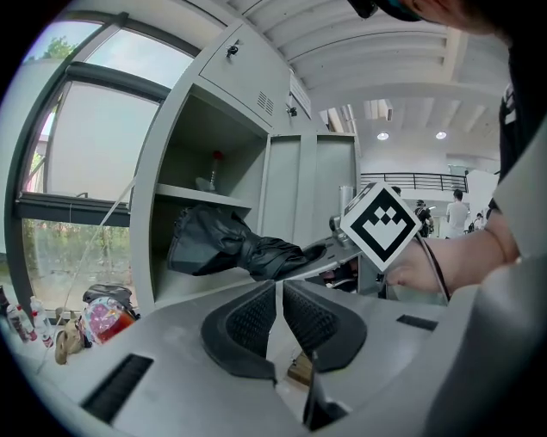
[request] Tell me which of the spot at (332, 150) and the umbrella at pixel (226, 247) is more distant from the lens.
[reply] spot at (332, 150)
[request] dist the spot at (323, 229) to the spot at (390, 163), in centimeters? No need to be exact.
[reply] 731
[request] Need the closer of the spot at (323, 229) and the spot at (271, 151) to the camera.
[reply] spot at (323, 229)
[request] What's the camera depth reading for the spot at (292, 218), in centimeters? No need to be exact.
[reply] 33
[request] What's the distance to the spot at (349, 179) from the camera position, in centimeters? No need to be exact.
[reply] 30
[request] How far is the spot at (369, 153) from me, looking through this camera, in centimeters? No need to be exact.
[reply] 509
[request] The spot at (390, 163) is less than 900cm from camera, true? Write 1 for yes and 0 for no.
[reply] 1
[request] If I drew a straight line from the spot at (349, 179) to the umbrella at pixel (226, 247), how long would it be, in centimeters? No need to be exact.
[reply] 32
